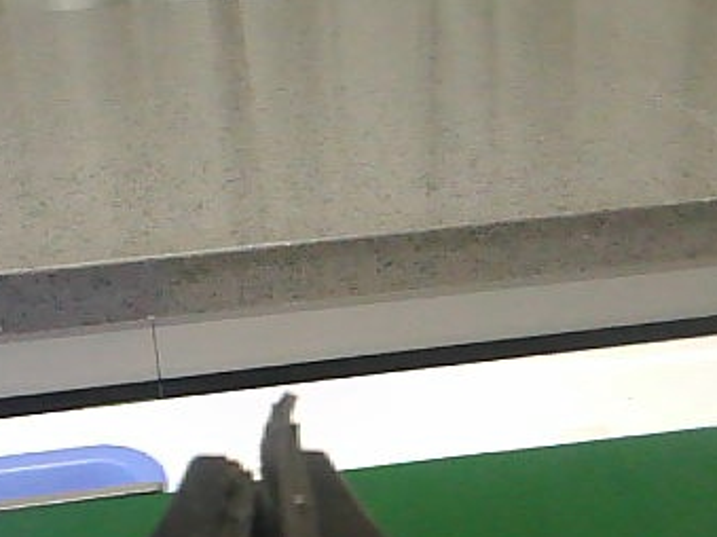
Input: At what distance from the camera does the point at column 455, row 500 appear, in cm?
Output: 42.3 cm
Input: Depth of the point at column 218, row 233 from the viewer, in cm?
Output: 59.0 cm
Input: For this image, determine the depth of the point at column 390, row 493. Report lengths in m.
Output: 0.428 m
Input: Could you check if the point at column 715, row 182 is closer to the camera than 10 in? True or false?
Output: false
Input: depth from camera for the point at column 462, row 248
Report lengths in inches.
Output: 23.5 in
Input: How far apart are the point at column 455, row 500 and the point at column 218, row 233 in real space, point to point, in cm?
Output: 23.4 cm
